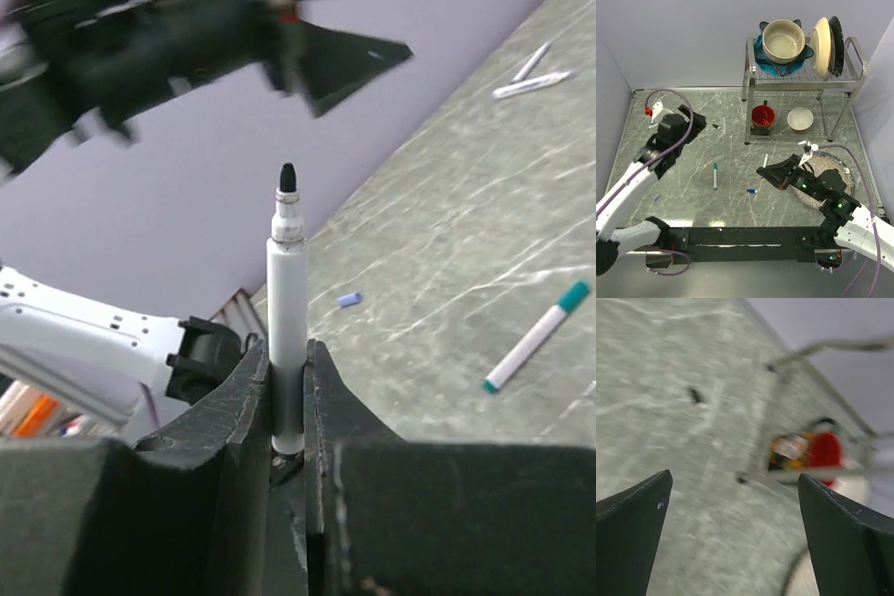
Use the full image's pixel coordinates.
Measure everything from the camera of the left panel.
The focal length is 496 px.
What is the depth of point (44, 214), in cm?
68.5
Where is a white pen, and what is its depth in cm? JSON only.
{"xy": [287, 319], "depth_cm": 11.6}
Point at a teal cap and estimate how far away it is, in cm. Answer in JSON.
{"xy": [575, 296], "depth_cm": 41.4}
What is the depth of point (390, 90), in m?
0.780
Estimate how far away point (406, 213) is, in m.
0.662
